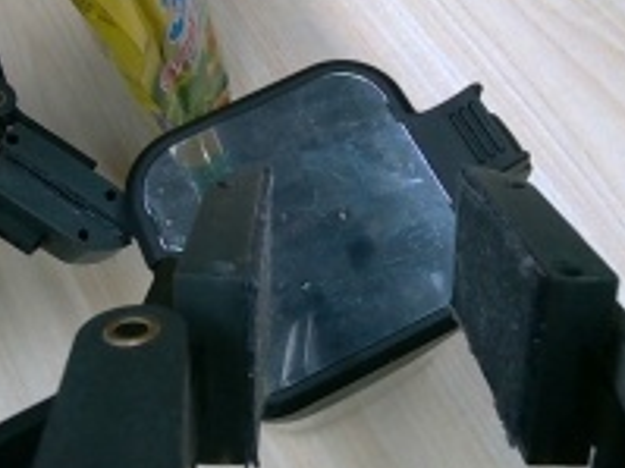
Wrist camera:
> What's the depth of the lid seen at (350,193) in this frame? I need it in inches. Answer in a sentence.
The lid seen at (350,193) is at a depth of 6.3in.
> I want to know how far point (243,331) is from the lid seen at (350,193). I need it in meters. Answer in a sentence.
The segment joining point (243,331) and the lid seen at (350,193) has a length of 0.088m.
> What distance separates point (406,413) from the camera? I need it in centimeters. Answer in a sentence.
The distance between the lens and point (406,413) is 23.0cm.
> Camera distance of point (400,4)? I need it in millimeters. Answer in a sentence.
Looking through the camera, point (400,4) is about 279mm away.
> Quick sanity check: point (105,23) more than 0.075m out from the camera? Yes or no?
yes
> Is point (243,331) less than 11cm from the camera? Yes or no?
yes
